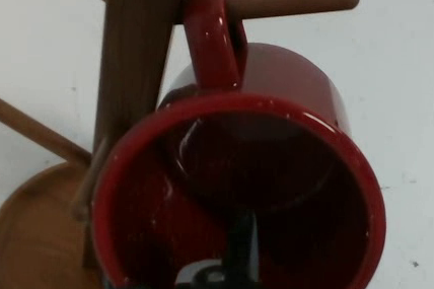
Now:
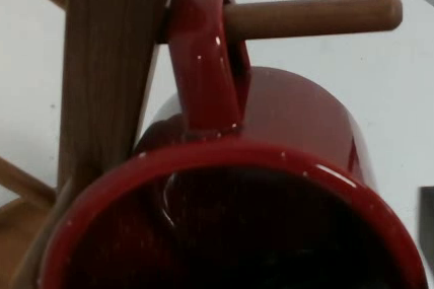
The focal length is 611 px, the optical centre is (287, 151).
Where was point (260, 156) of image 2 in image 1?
[254, 105]
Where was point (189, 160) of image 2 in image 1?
[202, 109]
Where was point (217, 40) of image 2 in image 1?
[220, 20]
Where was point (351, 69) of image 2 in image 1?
[343, 50]
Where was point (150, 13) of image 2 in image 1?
[169, 2]
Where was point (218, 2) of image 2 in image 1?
out of view
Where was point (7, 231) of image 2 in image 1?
[41, 197]
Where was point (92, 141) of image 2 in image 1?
[123, 105]
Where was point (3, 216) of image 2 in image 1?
[37, 184]
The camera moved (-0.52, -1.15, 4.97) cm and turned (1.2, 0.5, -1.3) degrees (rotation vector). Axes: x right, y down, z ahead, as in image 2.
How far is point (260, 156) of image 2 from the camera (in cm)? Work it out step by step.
In image 1: (254, 105)
Lens distortion: small
Corrected for the turn = (254, 105) rotated by (-1.2, -0.5, 1.3) degrees = (250, 117)
Shift in y = 117 - 156 = -39 px
Pixels from centre = 117 - 151 = -34 px
Depth = (focal length × move down - pixels from centre × move ahead) / shift = (611 × (-1.15) - (-34) × 4.97) / (-39) = (-702.65 - (-168.98)) / (-39) = -533.67 / (-39) = 13.7 cm
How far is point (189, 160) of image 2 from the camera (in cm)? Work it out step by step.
In image 1: (202, 109)
Lens distortion: small
Corrected for the turn = (202, 109) rotated by (-1.2, -0.5, 1.3) degrees = (197, 120)
Shift in y = 120 - 160 = -40 px
Pixels from centre = 120 - 151 = -31 px
Depth = (focal length × move down - pixels from centre × move ahead) / shift = (611 × (-1.15) - (-31) × 4.97) / (-40) = (-702.65 - (-154.07)) / (-40) = -548.58 / (-40) = 13.7 cm
